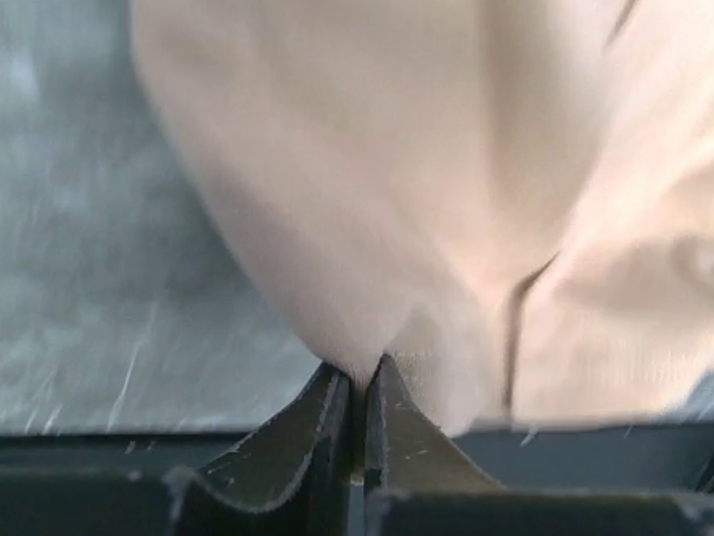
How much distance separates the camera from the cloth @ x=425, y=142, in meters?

0.19 meters.

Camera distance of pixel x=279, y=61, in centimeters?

16 centimeters.

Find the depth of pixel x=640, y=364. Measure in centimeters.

21 centimeters.

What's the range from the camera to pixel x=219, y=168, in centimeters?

16 centimeters.

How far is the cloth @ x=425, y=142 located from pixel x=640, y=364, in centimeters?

11 centimeters.

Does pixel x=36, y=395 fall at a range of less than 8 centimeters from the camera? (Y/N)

N.

